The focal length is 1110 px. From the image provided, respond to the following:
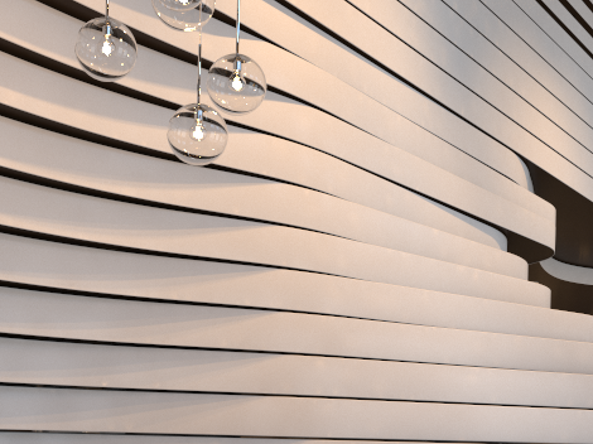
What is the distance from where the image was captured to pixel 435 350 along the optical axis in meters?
5.15

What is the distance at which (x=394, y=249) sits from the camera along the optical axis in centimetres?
538

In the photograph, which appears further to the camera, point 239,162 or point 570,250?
point 570,250

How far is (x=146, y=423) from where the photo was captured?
4566 mm

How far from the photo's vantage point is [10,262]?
4164 mm

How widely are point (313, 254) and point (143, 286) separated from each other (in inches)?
31.1

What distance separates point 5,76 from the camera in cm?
391

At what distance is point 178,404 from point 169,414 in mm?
55

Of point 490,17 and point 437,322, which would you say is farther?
point 490,17

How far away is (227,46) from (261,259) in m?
0.85

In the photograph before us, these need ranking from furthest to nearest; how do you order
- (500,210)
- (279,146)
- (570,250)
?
(570,250) → (500,210) → (279,146)

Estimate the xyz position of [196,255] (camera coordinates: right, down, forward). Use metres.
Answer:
(-0.40, 0.14, 4.57)

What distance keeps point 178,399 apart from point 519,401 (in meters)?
1.69

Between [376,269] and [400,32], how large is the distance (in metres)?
1.28

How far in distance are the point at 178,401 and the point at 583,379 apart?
2.10 metres

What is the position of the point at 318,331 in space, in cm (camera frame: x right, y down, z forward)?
(9, 47, 481)

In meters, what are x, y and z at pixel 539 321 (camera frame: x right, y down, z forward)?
(1.27, 0.51, 5.76)

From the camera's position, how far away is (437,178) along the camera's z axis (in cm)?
593

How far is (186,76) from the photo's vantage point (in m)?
4.49

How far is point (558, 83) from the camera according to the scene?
7.77m

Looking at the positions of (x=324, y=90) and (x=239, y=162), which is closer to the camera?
(x=239, y=162)

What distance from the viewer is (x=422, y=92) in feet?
19.6

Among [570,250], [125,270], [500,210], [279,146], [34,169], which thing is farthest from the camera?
[570,250]
